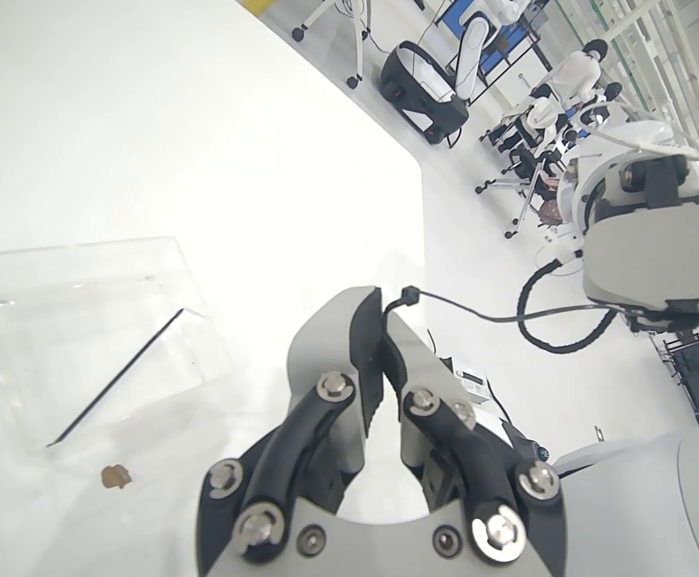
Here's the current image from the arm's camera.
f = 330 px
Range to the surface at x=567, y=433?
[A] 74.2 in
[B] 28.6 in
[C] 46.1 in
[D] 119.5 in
[A]
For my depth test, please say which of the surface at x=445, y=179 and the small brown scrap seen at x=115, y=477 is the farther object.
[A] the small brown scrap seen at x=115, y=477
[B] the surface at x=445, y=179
[B]
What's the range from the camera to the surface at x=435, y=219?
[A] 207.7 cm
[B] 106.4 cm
[A]
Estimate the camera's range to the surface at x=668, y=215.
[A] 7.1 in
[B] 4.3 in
[B]
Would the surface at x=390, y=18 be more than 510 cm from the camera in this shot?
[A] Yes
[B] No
[B]
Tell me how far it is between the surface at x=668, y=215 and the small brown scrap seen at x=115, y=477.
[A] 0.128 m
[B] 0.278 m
[B]
